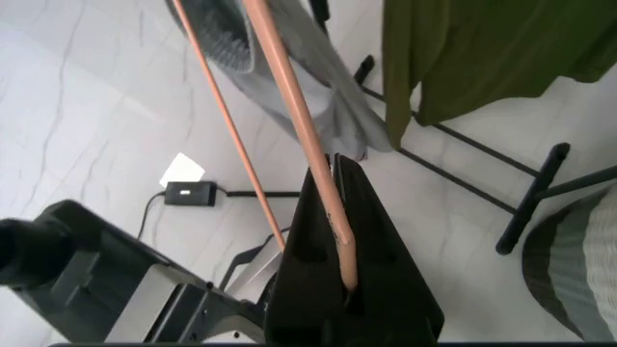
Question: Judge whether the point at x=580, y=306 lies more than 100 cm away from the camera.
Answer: no

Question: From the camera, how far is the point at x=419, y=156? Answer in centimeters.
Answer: 113.1

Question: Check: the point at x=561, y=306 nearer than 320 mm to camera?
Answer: no

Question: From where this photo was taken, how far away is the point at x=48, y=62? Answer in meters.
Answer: 1.604

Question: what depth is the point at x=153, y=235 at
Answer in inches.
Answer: 49.5

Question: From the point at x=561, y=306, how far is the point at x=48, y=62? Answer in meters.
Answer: 2.331

